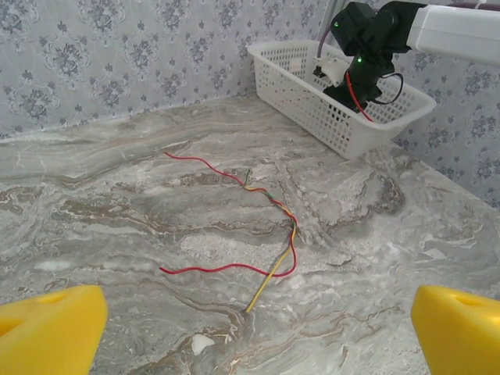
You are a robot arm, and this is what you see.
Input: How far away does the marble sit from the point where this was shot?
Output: ~39.0 centimeters
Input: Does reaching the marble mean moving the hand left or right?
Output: left
